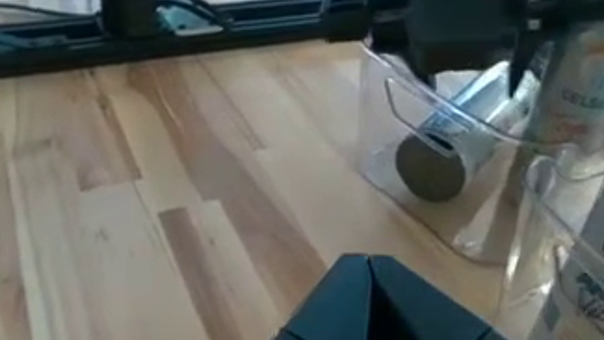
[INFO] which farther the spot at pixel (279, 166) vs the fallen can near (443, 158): The spot at pixel (279, 166)
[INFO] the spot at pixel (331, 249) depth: 40.3 centimeters
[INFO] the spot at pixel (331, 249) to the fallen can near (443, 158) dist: 9.5 centimeters
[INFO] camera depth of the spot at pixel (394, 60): 40.8 centimeters
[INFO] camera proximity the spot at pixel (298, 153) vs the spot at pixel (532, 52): The spot at pixel (532, 52)
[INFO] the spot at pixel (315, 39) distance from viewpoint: 66.3 centimeters
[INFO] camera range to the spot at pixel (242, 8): 66.7 centimeters
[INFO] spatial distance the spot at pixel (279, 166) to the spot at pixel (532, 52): 21.1 centimeters
